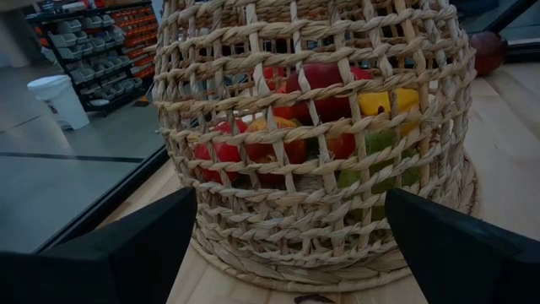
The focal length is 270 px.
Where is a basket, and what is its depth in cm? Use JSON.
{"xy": [293, 232], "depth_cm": 20.4}
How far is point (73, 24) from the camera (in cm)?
352.4
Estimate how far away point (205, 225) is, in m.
0.267
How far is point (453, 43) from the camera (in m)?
0.194
